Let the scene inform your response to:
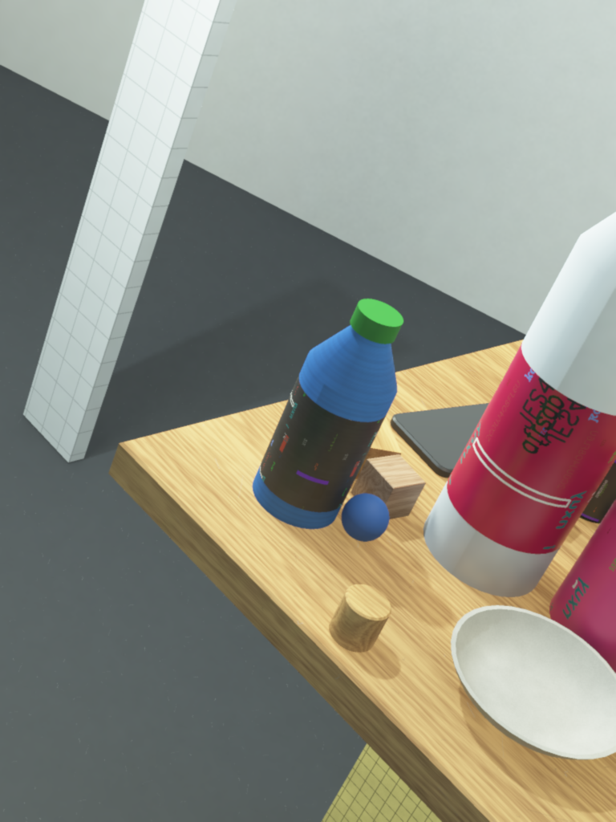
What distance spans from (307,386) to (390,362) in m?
0.053

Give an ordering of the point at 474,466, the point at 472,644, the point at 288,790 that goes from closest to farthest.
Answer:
the point at 472,644 < the point at 474,466 < the point at 288,790

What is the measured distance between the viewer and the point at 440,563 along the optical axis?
0.814 meters

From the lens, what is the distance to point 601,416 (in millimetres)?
730

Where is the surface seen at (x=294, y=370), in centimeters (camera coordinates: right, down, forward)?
(-3.2, -9.7, 289.4)

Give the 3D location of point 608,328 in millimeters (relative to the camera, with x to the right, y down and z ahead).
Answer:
(175, -48, 702)

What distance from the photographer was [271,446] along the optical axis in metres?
0.786

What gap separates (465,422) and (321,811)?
106.3 centimetres

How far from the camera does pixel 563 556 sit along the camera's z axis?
87.7 centimetres

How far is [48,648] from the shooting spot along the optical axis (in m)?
1.906

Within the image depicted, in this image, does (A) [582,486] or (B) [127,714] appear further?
(B) [127,714]

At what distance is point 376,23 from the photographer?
3.332 meters

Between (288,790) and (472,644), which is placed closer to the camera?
(472,644)

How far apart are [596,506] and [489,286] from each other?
2672 millimetres

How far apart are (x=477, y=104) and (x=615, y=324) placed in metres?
2.762

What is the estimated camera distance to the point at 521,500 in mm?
767

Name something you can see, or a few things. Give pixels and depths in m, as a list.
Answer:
- cylinder (359, 618): 0.697 m
- block (391, 484): 0.813 m

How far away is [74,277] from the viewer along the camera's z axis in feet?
7.157
